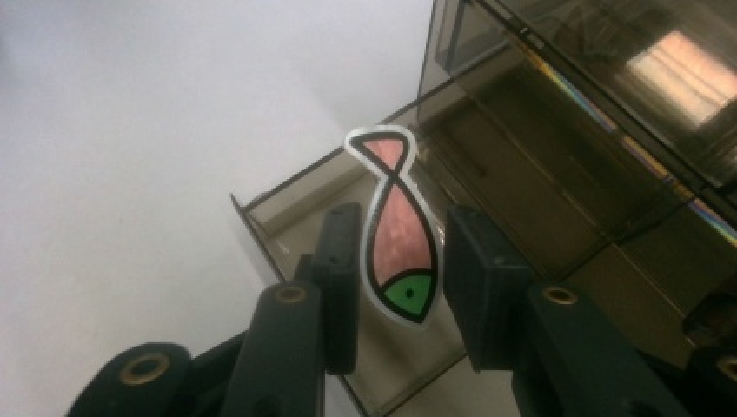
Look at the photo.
Q: How far is the fish sticker at pixel column 395, row 235 to the spot at pixel column 407, row 358?
A: Around 5.8 cm.
Q: Please tell me the depth of the fish sticker at pixel column 395, row 235 as seen from the camera.
A: It's about 9.2 cm away.
Q: Let me check the distance from the spot at pixel column 65, row 200 to the smoky box at pixel column 557, row 157.
A: roughly 18.3 cm
Q: Give the depth of the spot at pixel column 181, row 198 relative to the camera.
A: I'd say 15.3 cm.
Q: Depth ordering question: the spot at pixel column 73, row 357 in front of the smoky box at pixel column 557, row 157 relative to the camera? (Y/N)
A: N
Q: Which of the spot at pixel column 65, row 200 and the spot at pixel column 489, row 263 is at the greater distance from the camera?
A: The spot at pixel column 65, row 200.
Q: Could you figure out which of the spot at pixel column 694, row 336 and the spot at pixel column 407, row 358 is farther away?
A: The spot at pixel column 407, row 358 is the more distant one.
Q: Please compute the straight-line distance between the spot at pixel column 181, row 198 and the spot at pixel column 471, row 237.
A: The distance is about 12.1 cm.
